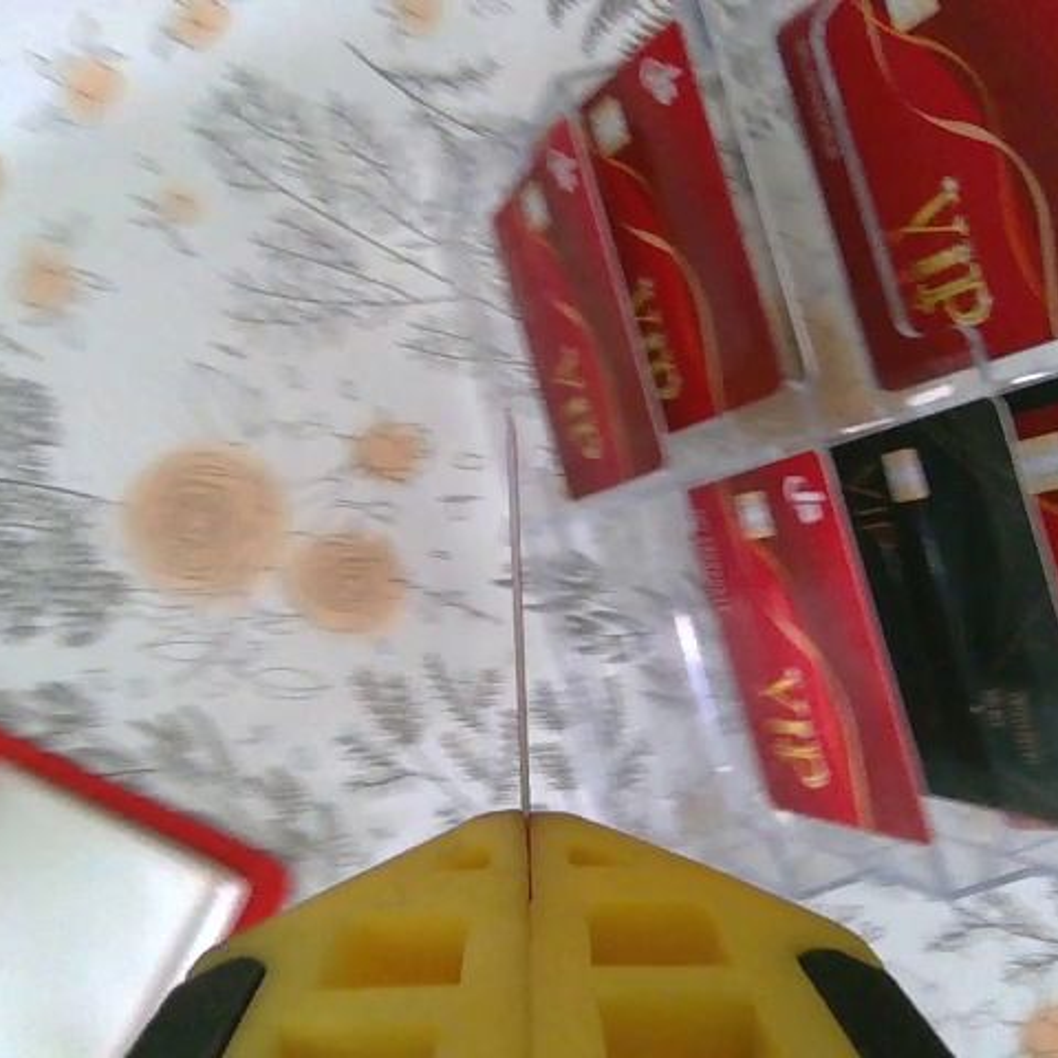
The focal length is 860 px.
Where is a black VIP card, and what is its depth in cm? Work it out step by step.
Location: (1008, 737)
Endpoints: (915, 421), (1030, 815)
Apparent size = √((1030 - 915)² + (815 - 421)²) = 410 px
Real size ≈ 8.4 cm
Distance = focal length × real size / apparent size = 860 × 8.4 / 410 = 17.6 cm
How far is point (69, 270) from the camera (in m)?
0.235
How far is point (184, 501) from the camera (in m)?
0.234
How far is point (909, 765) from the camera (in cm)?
17.6
